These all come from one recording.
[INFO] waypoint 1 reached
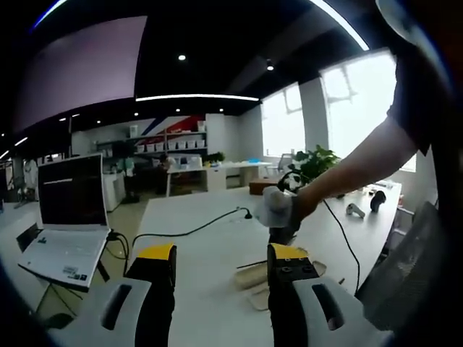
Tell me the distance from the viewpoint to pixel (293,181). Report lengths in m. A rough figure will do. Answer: 1.1m
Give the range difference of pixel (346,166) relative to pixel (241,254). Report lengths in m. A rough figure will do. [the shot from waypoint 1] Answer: -0.2m
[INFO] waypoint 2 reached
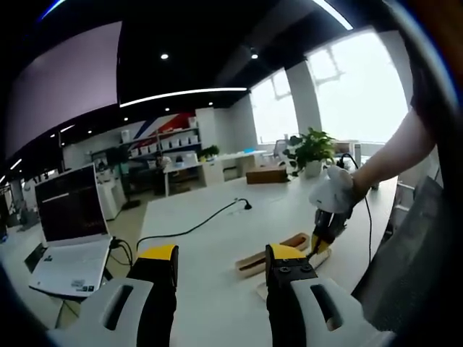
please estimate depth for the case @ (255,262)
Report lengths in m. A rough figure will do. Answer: 0.4m
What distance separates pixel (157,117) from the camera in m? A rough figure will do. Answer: 5.6m
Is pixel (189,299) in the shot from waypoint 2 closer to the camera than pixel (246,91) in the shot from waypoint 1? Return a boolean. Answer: true
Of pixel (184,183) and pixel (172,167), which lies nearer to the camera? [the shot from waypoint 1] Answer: pixel (172,167)
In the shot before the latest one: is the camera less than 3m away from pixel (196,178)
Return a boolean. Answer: false
